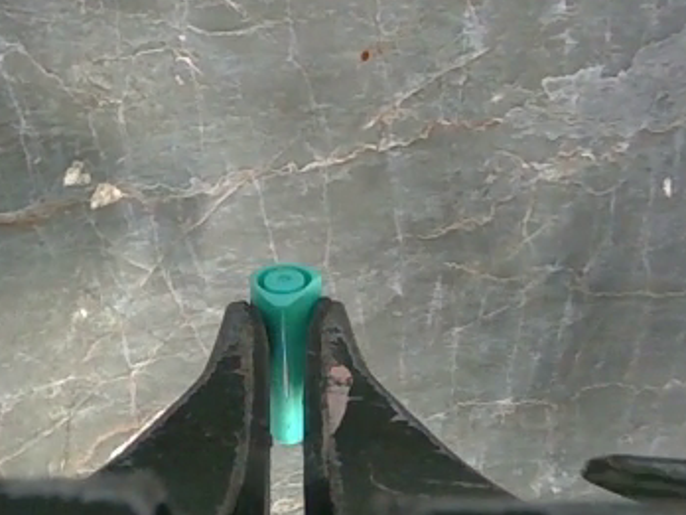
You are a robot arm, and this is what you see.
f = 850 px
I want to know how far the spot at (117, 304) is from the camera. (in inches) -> 7.0 in.
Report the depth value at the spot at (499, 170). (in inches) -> 8.5 in.
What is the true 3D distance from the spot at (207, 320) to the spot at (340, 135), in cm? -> 5.1 cm.
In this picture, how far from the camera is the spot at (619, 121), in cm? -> 23.1 cm.
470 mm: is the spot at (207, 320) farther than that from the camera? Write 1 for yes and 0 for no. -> 0
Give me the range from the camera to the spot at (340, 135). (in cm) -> 19.0 cm.
